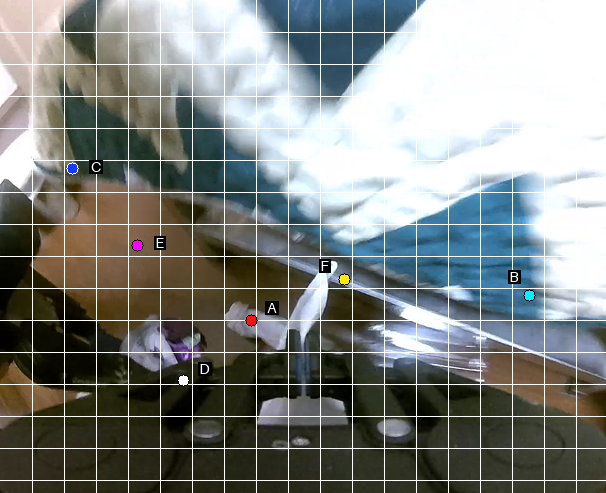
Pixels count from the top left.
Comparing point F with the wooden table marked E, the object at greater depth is the wooden table marked E.
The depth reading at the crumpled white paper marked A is 15.8 inches.
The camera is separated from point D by 2.9 inches.
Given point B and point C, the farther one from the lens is point C.
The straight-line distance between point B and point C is 15.1 inches.
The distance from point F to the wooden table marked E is 15.1 inches.
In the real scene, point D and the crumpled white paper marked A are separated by 13.2 inches, point to point.
